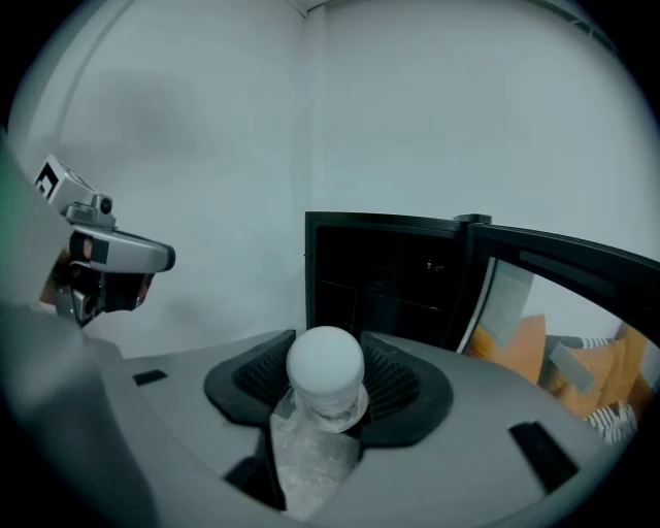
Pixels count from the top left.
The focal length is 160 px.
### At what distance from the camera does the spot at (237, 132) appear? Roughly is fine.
Roughly 0.46 meters from the viewpoint.

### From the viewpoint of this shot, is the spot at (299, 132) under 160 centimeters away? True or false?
True

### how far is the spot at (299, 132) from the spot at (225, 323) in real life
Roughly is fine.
Estimated: 0.95 meters.

